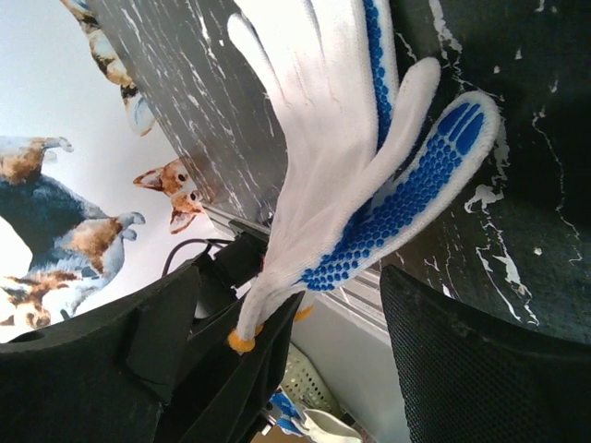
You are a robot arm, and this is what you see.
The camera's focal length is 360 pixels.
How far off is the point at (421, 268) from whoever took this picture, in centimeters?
22.2
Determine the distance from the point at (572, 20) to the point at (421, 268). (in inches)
6.0
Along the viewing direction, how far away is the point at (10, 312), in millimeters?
679
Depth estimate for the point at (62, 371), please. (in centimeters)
6.2
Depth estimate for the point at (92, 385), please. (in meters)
0.071
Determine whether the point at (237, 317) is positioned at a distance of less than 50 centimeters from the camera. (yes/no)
Yes.
